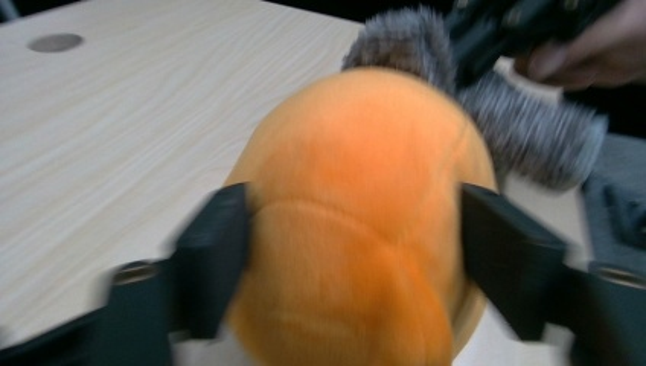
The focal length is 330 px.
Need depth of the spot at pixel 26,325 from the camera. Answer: About 0.155 m
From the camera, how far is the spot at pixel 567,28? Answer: About 0.149 m
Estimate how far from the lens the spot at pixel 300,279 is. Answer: About 0.080 m
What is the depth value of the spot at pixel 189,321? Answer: About 0.062 m
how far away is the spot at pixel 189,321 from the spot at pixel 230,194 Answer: About 0.031 m
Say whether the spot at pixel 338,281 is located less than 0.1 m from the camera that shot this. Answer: Yes
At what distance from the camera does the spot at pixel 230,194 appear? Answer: About 0.083 m
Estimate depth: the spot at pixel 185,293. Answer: About 0.062 m
